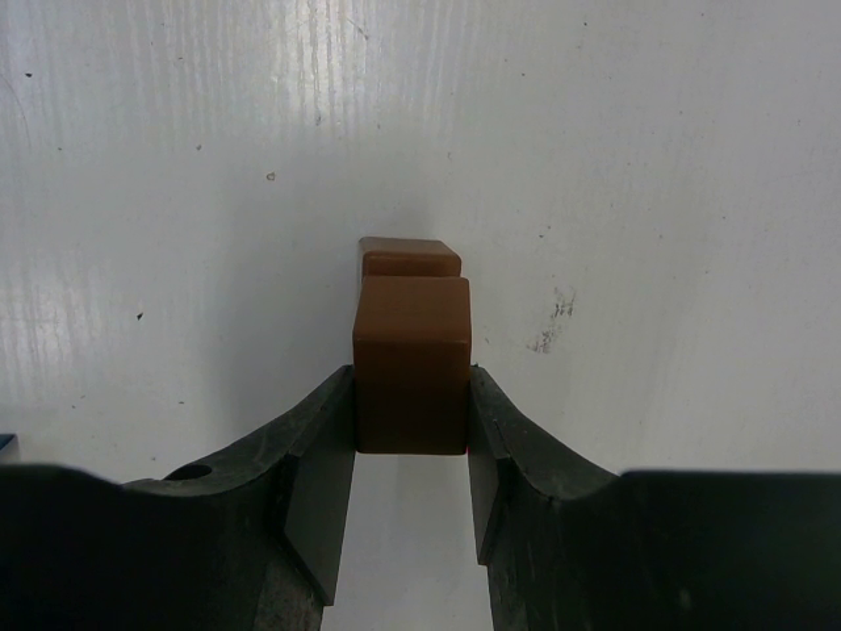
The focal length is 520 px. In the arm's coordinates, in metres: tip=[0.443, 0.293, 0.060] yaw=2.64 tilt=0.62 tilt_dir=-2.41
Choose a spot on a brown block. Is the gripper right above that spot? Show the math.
Brown block: pixel (410, 356)
Spot straight below the gripper: (411, 378)
Error right in the image ≈ -0.004 m
Error up in the image ≈ 0.015 m
Image right, in the arm's axes = (cos(yaw), sin(yaw)) = (cos(2.64), sin(2.64)) = (-0.877, 0.481)
Image up, in the arm's axes = (-sin(yaw), cos(yaw)) = (-0.481, -0.877)
Move = error right * image right + error up * image up = -0.004 * (-0.877, 0.481) + 0.015 * (-0.481, -0.877) = (-0.004, -0.015) m
New position = tip + move = (0.443, 0.293) + (-0.004, -0.015) = (0.439, 0.278) m
Length of the move = sqrt((-0.004)^2 + (-0.015)^2) = 0.016 m
Lined up (within 0.02 m)? 0.016 < 0.02, so yes
